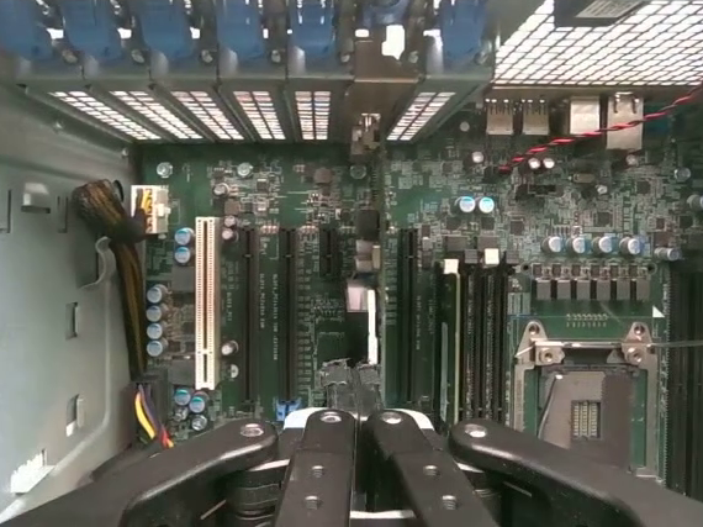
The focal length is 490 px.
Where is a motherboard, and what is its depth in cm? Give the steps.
Position in the image: (509, 298)
Endpoints: (146, 298), (678, 295)
Span in the image = √((678 - 146)² + (298 - 295)²) = 532 px
Physical span ≈ 27.7 cm
Depth = focal length · physical span / span in the image = 490 · 27.7 / 532 = 25.5 cm
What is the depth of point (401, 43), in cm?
14.4
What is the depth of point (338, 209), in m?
0.253
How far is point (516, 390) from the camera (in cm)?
25.3
